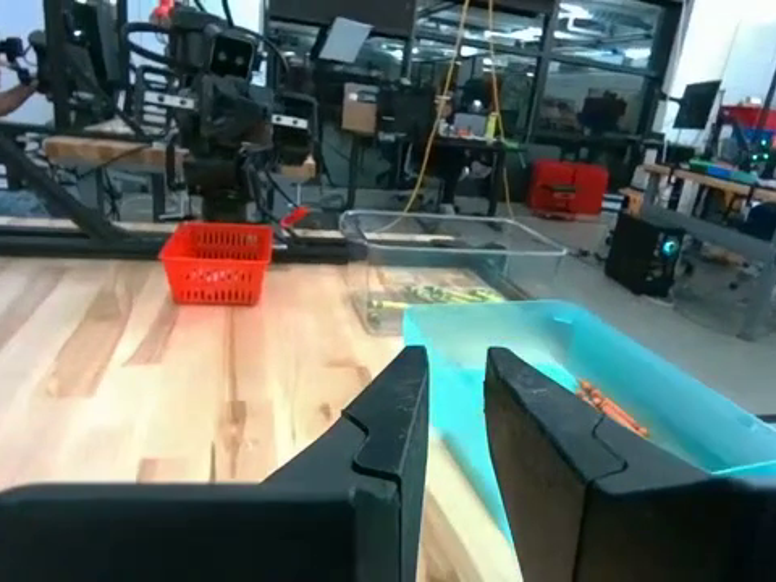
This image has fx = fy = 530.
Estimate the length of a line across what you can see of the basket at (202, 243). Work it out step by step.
True size ≈ 10.4 cm
Opposite edges: (163, 262), (267, 265)
Size in the image = √((267 − 163)² + (265 − 262)²) = 104 px
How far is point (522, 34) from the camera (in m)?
4.92
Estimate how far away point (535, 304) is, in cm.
51.4
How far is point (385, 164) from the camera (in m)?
4.62
